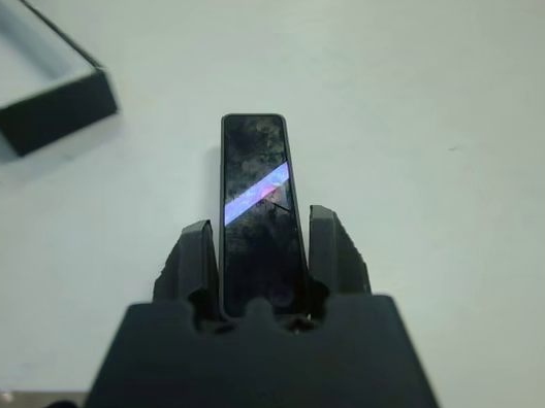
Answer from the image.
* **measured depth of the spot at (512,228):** 139 mm
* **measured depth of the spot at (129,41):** 187 mm
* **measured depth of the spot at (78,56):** 138 mm
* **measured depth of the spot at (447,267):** 122 mm
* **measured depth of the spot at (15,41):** 165 mm
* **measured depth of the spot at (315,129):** 162 mm
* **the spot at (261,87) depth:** 177 mm
